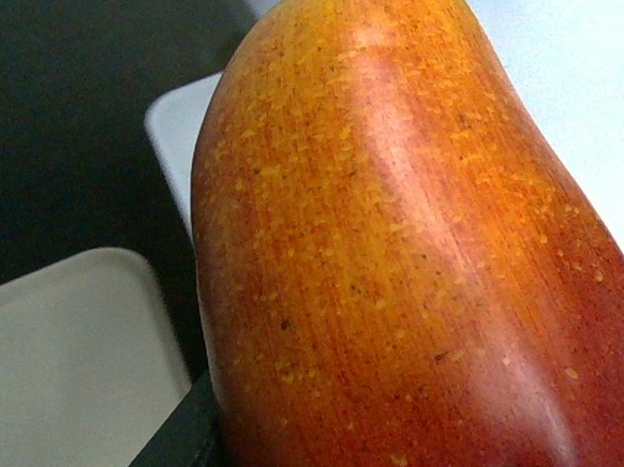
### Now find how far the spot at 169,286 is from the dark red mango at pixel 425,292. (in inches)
11.4 in

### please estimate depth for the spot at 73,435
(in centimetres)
29.6 cm

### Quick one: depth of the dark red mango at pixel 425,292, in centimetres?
6.3 cm

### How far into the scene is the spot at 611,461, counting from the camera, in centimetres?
5.9 cm

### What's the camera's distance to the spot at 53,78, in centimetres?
45.3 cm

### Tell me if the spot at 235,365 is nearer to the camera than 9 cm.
yes

